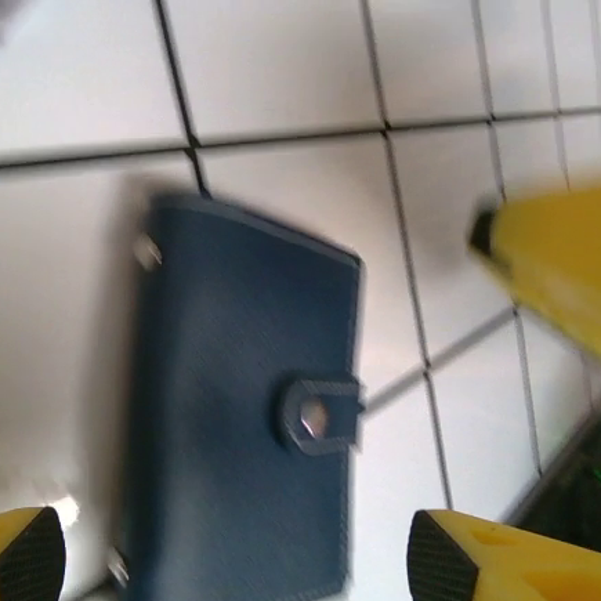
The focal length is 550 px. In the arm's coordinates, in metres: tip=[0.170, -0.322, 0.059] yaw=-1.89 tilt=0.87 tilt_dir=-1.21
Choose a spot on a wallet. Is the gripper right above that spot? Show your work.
Wallet: pixel (245, 393)
Spot straight below the gripper: (92, 482)
Offset right in the image ≈ 0.033 m
Offset up in the image ≈ 0.020 m
Image right, in the arm's axes = (cos(yaw), sin(yaw)) = (cos(-1.89), sin(-1.89)) = (-0.314, -0.949)
Image up, in the arm's axes = (-sin(yaw), cos(yaw)) = (0.949, -0.314)
Move = offset right · image right + offset up · image up = 0.033 · (-0.314, -0.949) + 0.020 · (0.949, -0.314) = (0.009, -0.038) m
Target = tip + move = (0.170, -0.322) + (0.009, -0.038) = (0.179, -0.360) m
Distance to move = √(0.009² + (-0.038)²) = 0.039 m
Lined up (within 0.02 m)? 0.039 ≥ 0.02, so no
